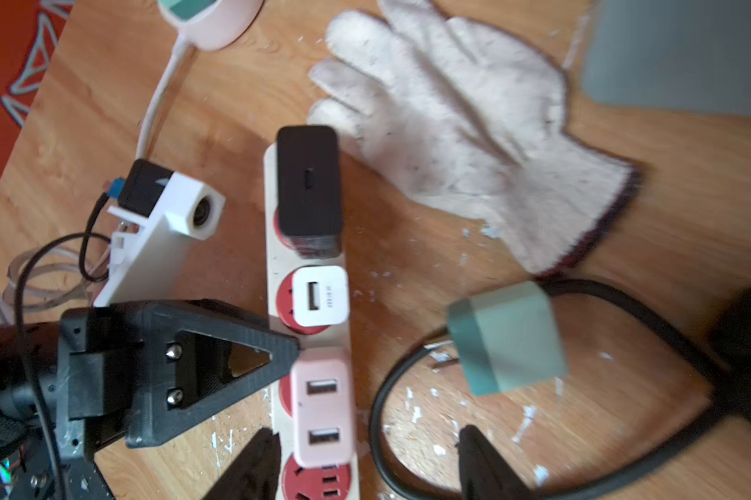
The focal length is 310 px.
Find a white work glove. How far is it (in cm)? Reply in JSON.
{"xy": [450, 119], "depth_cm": 17.3}
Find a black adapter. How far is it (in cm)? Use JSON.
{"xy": [310, 185], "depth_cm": 13.2}
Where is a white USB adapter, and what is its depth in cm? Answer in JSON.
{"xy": [320, 294], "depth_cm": 14.3}
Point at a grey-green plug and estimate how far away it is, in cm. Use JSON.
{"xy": [507, 338], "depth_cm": 14.2}
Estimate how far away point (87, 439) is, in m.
0.137
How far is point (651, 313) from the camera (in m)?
0.145
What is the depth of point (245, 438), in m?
0.227
